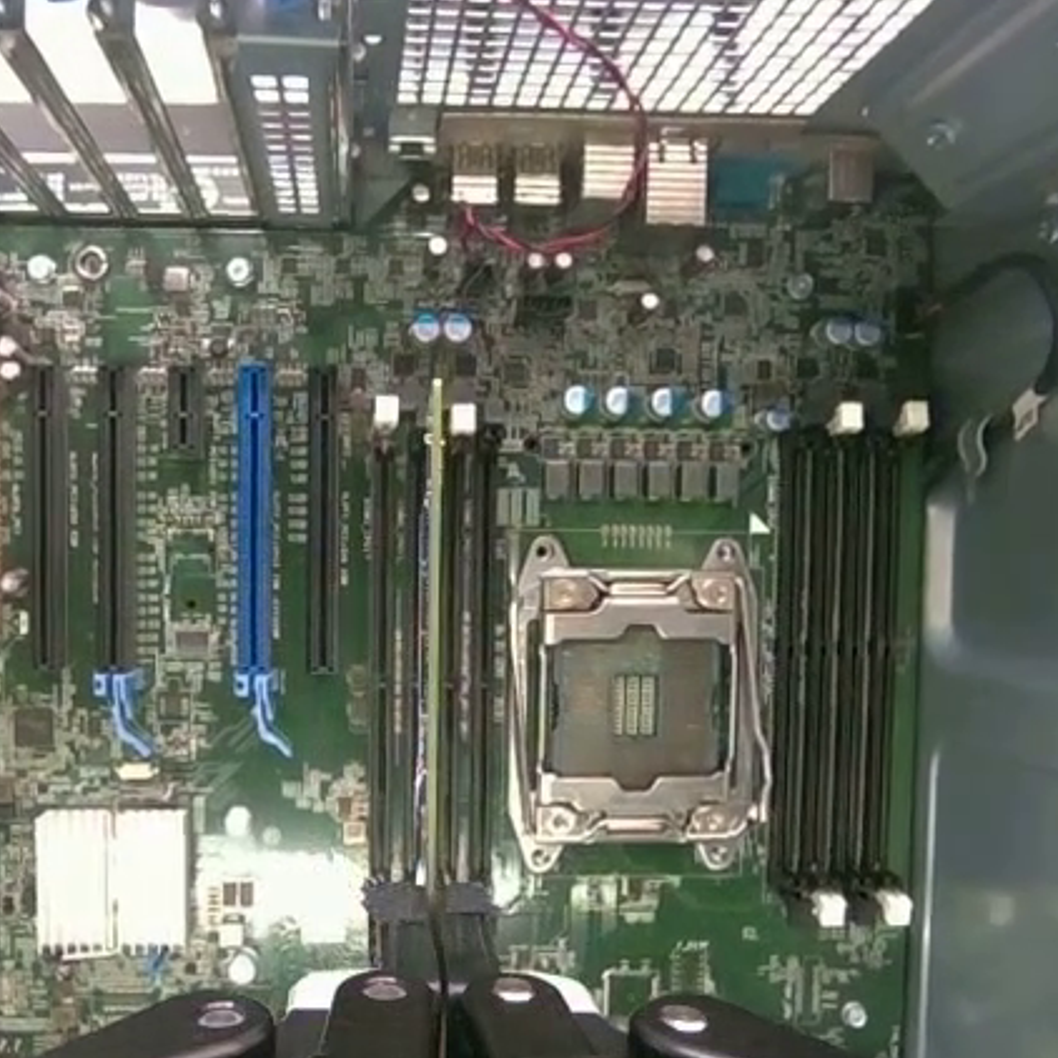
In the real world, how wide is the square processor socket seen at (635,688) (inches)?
approx. 3.0 inches
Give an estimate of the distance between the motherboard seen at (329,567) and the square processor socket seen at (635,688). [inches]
approx. 3.9 inches
